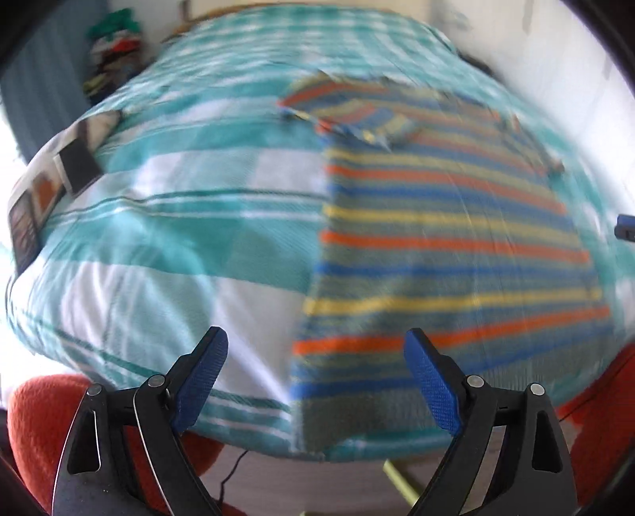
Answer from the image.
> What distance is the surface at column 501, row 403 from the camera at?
It's roughly 5.3 cm from the lens.
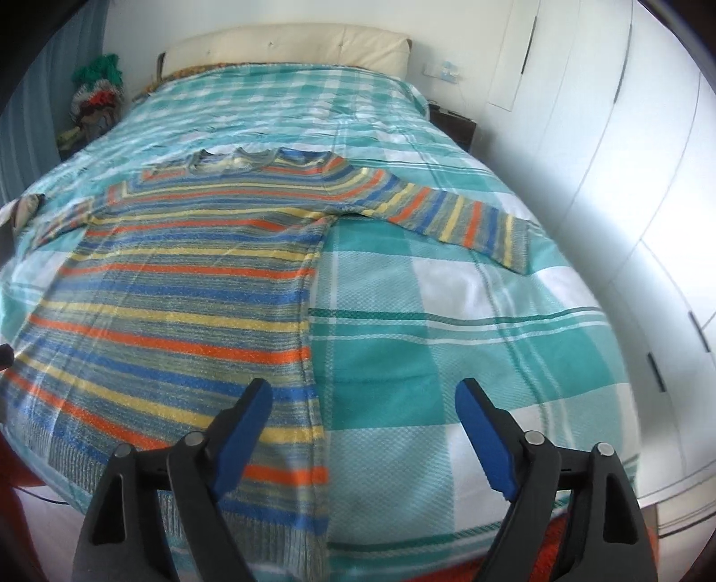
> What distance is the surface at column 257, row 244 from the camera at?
It's roughly 25.2 cm from the lens.
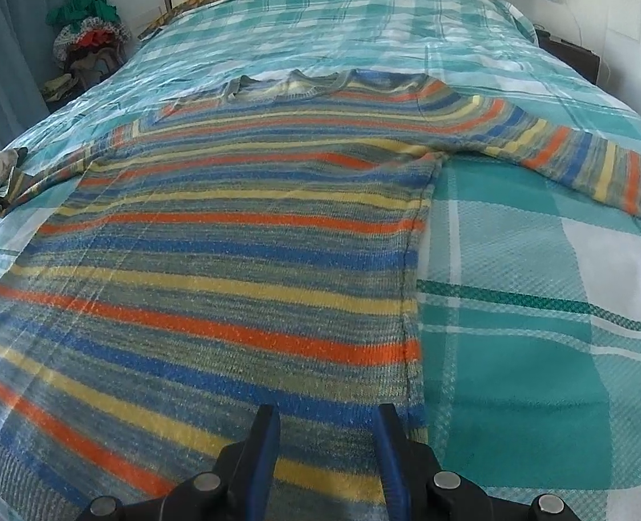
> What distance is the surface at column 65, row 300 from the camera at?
It's roughly 19.0 cm from the lens.
